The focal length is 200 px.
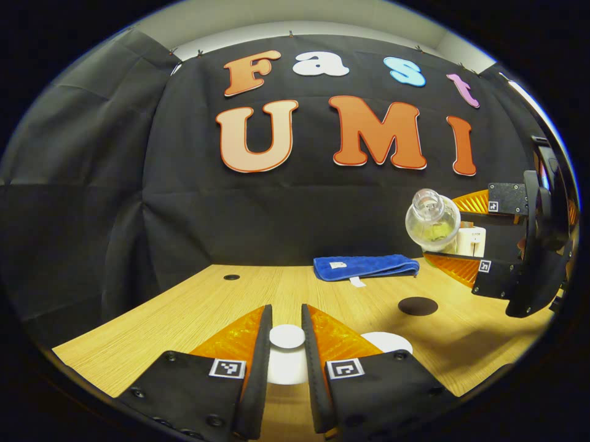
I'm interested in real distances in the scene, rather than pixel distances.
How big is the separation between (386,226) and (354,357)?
2.088 feet

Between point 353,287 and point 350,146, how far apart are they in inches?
19.79

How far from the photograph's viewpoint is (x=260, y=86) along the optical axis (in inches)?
23.69

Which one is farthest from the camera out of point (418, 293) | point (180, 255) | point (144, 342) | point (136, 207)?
point (180, 255)

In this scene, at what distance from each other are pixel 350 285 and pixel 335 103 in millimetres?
691

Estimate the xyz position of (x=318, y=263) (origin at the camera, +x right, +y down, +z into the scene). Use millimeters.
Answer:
(81, 168, 666)

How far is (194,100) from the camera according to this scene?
1.995 ft

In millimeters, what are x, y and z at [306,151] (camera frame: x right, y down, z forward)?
(42, -264, 625)

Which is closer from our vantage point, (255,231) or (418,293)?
(418,293)

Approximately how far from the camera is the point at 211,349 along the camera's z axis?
76mm

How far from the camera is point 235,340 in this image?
88 millimetres

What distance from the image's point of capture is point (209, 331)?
0.901 feet

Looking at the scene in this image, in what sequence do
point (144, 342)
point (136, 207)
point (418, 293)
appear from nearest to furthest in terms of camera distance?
point (144, 342) → point (418, 293) → point (136, 207)

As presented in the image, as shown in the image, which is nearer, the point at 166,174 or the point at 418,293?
the point at 418,293

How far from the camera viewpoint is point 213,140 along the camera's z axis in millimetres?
641

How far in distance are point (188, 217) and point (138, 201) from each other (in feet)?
0.733

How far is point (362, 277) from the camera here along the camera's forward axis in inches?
22.54

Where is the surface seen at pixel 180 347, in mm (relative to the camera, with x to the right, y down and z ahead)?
(-177, 228, 207)

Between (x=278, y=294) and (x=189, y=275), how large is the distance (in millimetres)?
454

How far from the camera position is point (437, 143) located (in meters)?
0.545

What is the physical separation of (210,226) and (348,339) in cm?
70.3

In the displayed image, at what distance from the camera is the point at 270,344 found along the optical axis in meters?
0.092

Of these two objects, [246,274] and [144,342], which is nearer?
[144,342]
